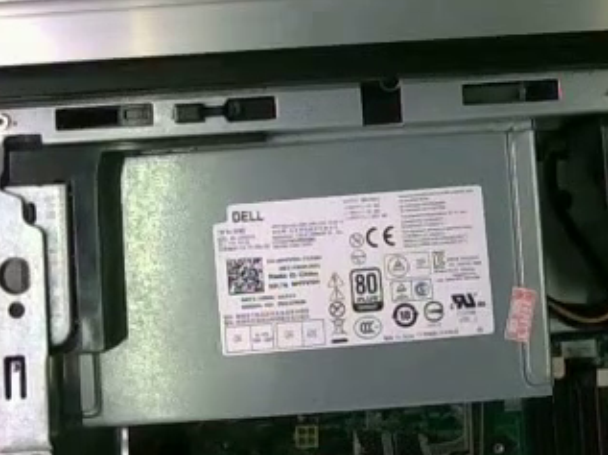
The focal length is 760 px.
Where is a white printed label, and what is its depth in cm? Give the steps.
Location: (363, 269)
Endpoints: (218, 281), (488, 260)
Size in pixels = sqrt((488 - 218)**2 + (281 - 260)**2) = 271 px
Physical size ~ 7.7 cm
Depth = focal length * physical size / size in pixels = 760 * 7.7 / 271 = 21.6 cm
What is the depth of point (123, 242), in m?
0.21
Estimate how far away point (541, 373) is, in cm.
21.5
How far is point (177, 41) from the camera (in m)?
0.38
